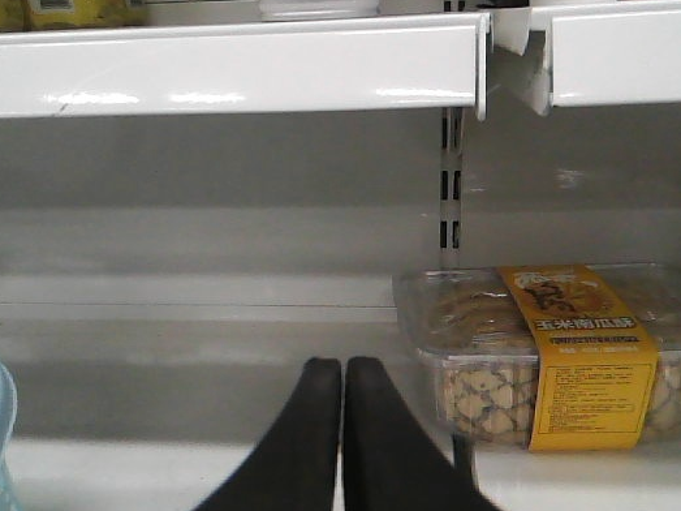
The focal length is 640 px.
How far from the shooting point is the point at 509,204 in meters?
0.598

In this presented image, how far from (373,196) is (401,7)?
0.170 meters

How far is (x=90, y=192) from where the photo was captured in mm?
651

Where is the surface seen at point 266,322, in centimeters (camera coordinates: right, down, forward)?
(-7.7, 7.0, 67.1)

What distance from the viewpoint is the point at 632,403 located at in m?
0.422

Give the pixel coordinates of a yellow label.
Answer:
[573, 356]

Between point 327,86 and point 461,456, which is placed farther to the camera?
point 461,456

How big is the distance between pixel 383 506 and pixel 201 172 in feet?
1.916

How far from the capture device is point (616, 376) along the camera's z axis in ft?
1.350

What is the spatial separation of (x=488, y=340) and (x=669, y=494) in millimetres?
146

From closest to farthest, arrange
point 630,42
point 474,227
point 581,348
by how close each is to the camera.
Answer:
point 630,42 < point 581,348 < point 474,227

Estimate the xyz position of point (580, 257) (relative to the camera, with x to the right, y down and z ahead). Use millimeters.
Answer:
(225, 2, 604)

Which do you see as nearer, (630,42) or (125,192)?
(630,42)

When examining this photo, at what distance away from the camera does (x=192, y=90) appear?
23.8 centimetres

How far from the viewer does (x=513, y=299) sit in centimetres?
48.2

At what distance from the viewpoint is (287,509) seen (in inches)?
2.77

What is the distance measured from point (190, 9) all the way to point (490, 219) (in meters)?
0.331

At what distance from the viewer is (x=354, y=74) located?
230 mm
